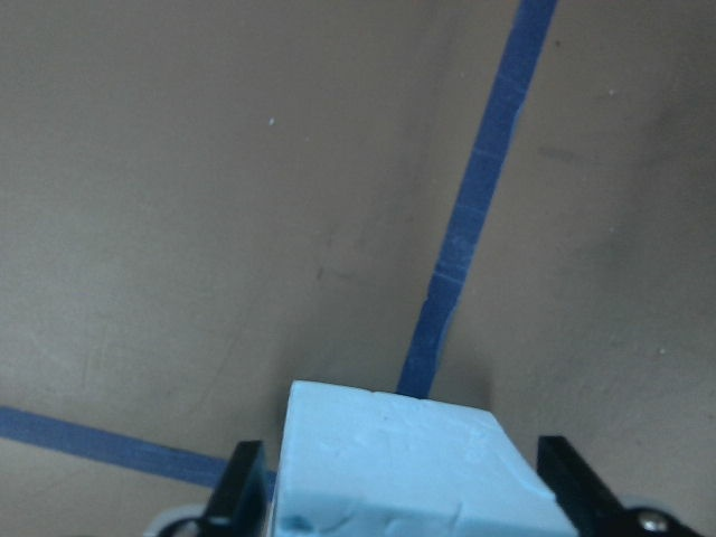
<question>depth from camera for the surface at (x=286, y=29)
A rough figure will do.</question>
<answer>14 centimeters.</answer>
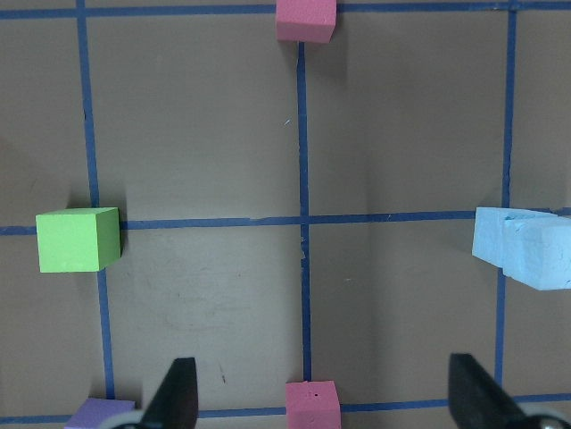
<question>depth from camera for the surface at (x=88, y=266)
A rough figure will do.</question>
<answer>42 centimeters.</answer>
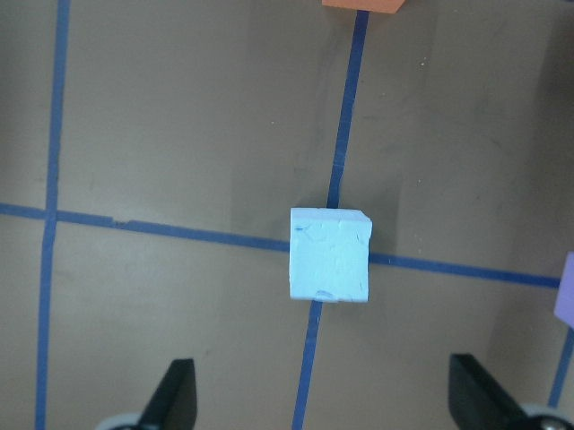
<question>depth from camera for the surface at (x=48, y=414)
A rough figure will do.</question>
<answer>40 centimeters.</answer>
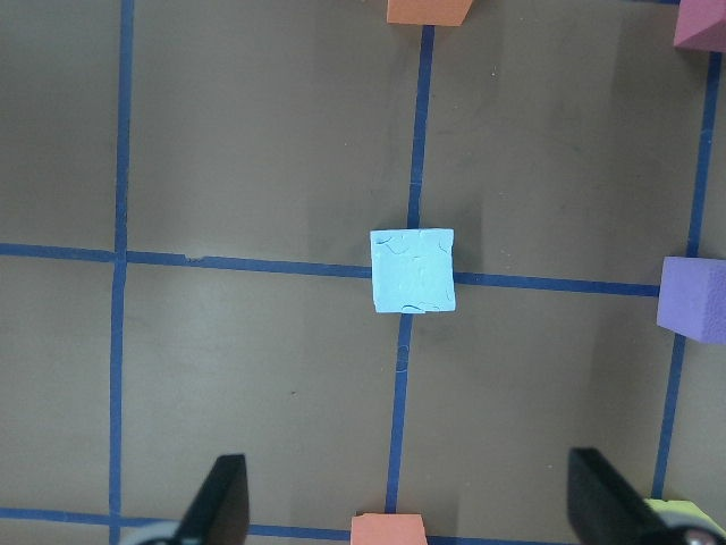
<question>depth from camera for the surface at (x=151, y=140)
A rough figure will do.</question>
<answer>43 centimeters.</answer>
